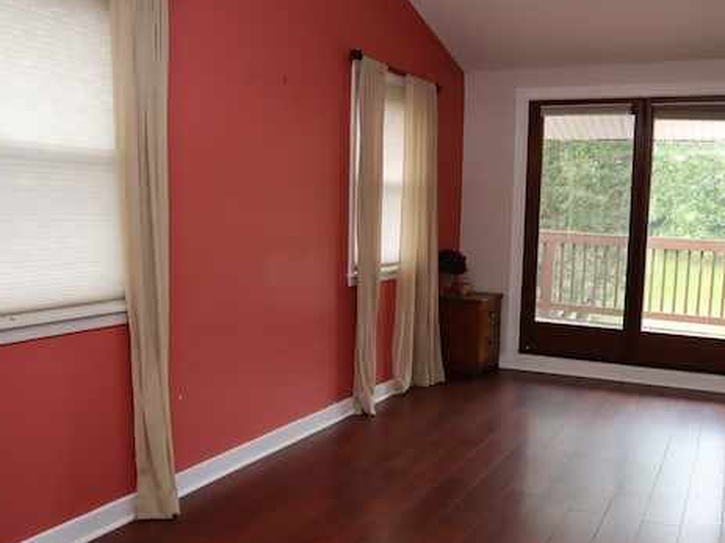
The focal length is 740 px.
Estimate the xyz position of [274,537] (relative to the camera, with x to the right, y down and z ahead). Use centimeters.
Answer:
(-31, 95, 263)

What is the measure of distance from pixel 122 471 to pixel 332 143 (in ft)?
6.41

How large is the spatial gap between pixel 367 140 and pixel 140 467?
210 cm

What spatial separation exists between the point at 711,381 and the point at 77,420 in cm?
402

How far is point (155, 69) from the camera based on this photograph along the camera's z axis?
106 inches

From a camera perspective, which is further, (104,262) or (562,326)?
(562,326)

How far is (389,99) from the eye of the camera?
4.43m

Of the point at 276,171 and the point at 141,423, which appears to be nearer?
the point at 141,423

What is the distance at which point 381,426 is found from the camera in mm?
3948

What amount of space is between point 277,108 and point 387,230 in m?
1.28

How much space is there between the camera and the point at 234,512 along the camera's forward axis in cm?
285

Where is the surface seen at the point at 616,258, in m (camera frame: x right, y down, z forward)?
(1.79, -0.09, 5.10)

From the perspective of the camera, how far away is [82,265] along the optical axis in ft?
8.46

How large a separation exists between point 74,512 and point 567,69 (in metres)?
4.16

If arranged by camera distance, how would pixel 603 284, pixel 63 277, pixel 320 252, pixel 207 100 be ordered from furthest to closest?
pixel 603 284, pixel 320 252, pixel 207 100, pixel 63 277

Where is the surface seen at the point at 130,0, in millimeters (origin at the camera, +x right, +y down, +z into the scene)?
(-784, -920, 2594)

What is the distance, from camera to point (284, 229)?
11.7ft

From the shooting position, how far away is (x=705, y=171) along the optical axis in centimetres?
475

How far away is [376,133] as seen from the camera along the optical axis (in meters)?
4.09

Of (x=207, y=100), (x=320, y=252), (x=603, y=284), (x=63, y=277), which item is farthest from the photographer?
(x=603, y=284)

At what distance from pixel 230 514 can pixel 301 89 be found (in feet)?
6.54

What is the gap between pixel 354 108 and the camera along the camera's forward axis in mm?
4027

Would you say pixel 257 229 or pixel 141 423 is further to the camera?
pixel 257 229
